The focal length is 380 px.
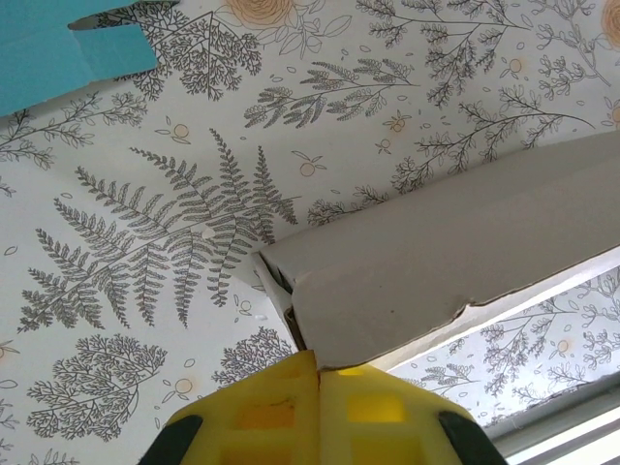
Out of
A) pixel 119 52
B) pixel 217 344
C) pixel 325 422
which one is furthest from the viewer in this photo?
pixel 217 344

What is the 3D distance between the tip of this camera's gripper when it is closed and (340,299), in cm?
1.8

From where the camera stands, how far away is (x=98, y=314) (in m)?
0.20

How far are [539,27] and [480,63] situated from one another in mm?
52

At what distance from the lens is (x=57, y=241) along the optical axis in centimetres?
19.6

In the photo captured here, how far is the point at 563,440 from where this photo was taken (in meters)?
0.28

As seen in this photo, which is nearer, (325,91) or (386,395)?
(386,395)

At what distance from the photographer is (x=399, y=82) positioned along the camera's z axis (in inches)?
9.19

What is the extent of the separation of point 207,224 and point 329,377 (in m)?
0.15

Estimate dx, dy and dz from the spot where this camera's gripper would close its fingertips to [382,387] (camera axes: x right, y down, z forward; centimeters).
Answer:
(1.1, -0.5, -2.2)

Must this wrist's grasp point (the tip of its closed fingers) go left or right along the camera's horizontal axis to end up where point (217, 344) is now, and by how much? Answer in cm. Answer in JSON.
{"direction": "left", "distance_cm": 5.7}

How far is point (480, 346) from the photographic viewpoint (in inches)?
10.18

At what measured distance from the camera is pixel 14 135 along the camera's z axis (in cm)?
18.9

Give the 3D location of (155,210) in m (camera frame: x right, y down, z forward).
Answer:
(-0.087, -0.012, 0.206)

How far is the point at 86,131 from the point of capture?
0.644 ft

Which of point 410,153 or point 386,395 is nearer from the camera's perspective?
point 386,395

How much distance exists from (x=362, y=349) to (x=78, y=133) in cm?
19.2

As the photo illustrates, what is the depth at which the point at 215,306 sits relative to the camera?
21.7cm

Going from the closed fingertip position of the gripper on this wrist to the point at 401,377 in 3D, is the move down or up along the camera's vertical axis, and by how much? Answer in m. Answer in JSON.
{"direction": "down", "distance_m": 0.060}

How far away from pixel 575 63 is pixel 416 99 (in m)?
0.13

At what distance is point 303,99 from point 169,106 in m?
0.07

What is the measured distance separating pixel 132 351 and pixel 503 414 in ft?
0.82

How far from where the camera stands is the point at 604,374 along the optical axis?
28.5cm

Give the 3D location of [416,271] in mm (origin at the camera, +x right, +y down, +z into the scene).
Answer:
(27, 10, 100)

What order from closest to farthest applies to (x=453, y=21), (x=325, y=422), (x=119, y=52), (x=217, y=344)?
(x=325, y=422)
(x=119, y=52)
(x=217, y=344)
(x=453, y=21)

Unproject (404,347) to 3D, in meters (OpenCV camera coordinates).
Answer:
(0.020, 0.025, 0.083)
